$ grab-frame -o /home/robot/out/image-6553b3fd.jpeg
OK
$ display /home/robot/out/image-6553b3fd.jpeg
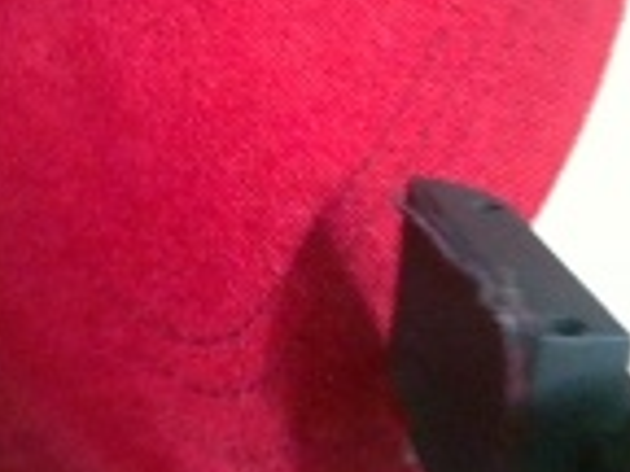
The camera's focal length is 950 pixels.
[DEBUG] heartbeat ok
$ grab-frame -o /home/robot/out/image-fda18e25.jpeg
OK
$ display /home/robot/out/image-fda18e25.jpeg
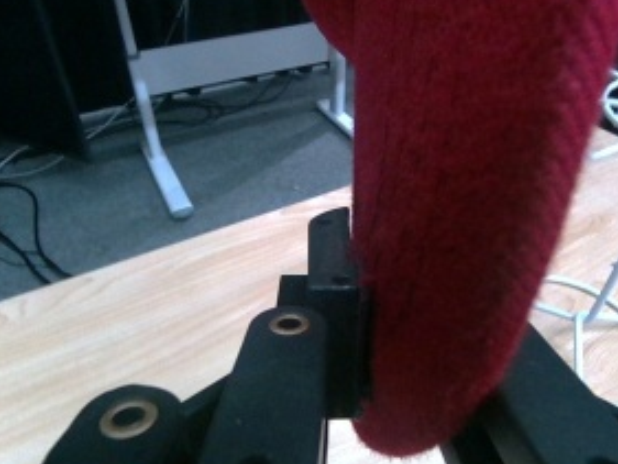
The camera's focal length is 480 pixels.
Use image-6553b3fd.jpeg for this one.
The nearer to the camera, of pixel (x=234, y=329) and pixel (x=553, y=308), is pixel (x=553, y=308).
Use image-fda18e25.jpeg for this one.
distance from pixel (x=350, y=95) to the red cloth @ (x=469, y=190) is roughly 2160 millimeters
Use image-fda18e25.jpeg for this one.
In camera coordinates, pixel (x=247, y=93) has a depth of 2174 millimeters.
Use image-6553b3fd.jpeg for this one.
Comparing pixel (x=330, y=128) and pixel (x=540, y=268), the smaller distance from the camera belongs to pixel (x=540, y=268).
